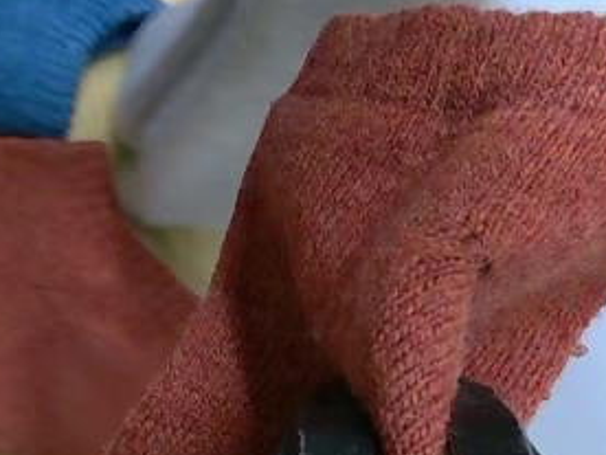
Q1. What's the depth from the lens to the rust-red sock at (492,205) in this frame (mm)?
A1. 81 millimeters

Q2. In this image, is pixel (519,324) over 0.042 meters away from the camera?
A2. Yes

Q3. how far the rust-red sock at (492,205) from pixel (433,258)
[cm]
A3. 0.8 centimeters

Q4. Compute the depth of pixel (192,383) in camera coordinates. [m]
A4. 0.110 meters

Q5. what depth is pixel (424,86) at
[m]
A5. 0.100 meters

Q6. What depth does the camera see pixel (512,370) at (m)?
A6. 0.096 meters

